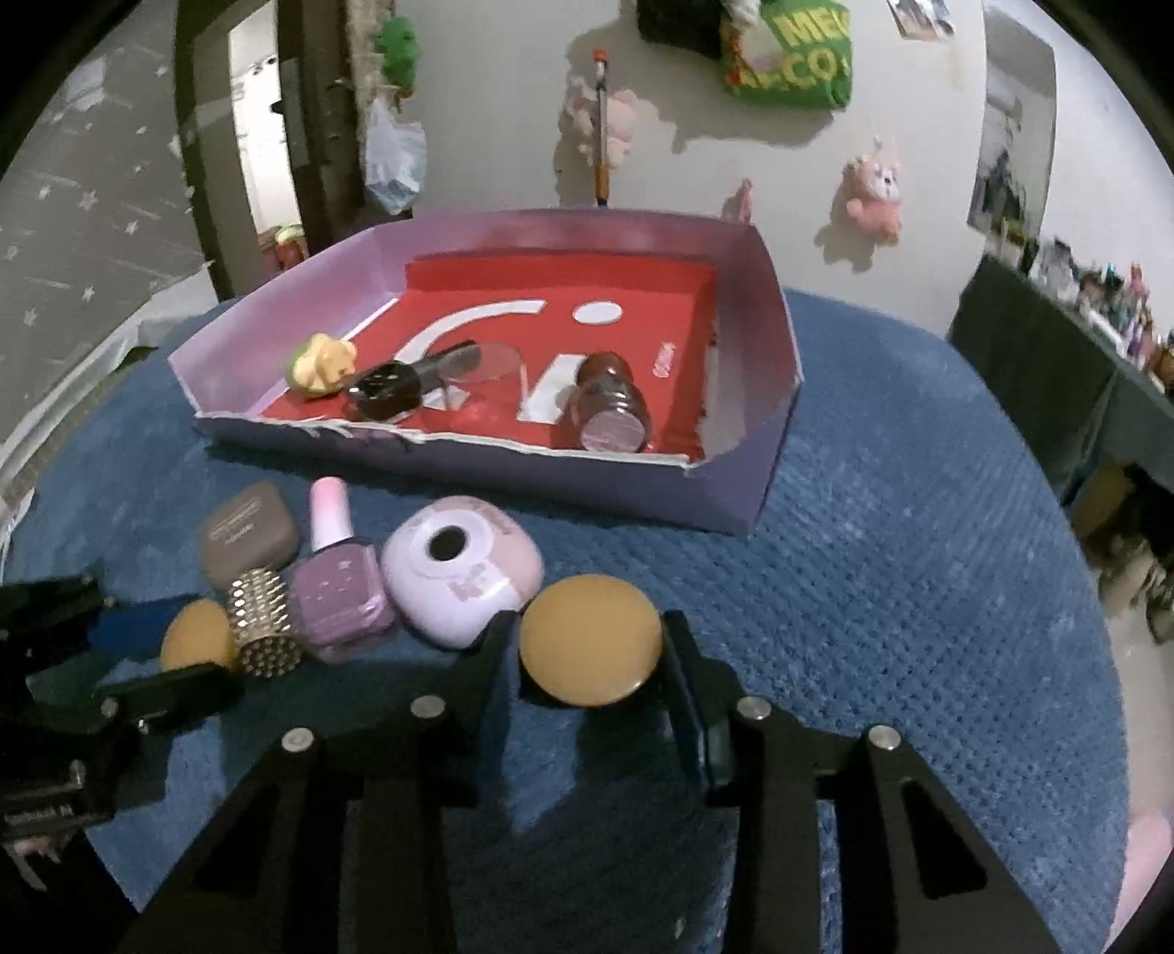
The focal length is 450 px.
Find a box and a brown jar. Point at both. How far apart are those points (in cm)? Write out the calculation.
Box: pixel (230, 365), depth: about 21.4 cm
Brown jar: pixel (609, 412), depth: about 16.8 cm
Gap across the image: about 24.9 cm
Depth gap = 21.4 - 16.8 = 4.6 cm
Distance = sqrt(gap across the image^2 + depth gap^2) = sqrt(24.9^2 + 4.6^2) = 25.3 cm
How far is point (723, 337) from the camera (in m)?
0.252
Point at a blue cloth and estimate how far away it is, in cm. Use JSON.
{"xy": [910, 584], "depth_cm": 14.1}
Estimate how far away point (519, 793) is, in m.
0.103
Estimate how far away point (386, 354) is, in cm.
26.6
